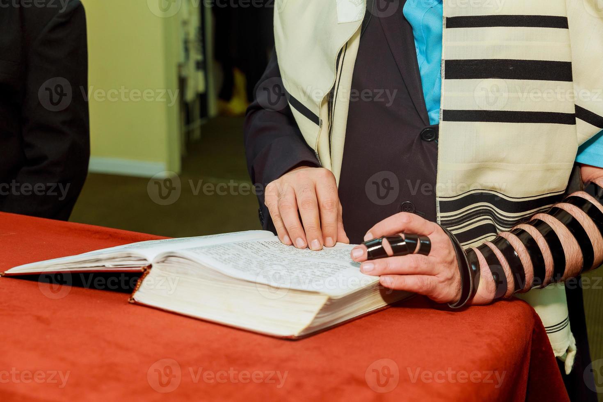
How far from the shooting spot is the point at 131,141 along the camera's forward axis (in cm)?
425

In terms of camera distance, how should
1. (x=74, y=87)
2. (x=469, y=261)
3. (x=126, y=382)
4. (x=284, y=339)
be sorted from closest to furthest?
(x=126, y=382)
(x=284, y=339)
(x=469, y=261)
(x=74, y=87)

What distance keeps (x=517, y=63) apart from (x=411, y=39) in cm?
18

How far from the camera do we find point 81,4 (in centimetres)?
130

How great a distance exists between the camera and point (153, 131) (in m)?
4.16

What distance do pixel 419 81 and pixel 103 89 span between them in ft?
12.9

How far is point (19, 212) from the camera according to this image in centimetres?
116

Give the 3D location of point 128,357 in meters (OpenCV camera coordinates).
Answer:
(-0.14, 0.13, 0.43)

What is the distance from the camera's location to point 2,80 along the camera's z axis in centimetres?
118

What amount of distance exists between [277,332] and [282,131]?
540mm

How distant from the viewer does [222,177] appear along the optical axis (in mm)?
4285

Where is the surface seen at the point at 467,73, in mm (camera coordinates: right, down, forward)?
(243, -187, 757)

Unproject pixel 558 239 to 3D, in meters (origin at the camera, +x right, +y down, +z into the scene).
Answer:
(0.31, 0.05, 0.63)

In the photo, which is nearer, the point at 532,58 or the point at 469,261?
the point at 469,261

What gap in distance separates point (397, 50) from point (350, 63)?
79 mm

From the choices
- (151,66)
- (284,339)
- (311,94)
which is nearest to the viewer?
(284,339)

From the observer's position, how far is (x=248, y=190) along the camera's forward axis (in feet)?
13.4

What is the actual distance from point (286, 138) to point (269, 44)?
5525mm

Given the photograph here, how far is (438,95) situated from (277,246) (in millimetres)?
364

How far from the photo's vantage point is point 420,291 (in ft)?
1.82

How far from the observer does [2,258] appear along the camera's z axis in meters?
0.67

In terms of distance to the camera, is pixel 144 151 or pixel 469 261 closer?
pixel 469 261

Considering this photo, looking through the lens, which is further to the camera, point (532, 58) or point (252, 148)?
point (252, 148)
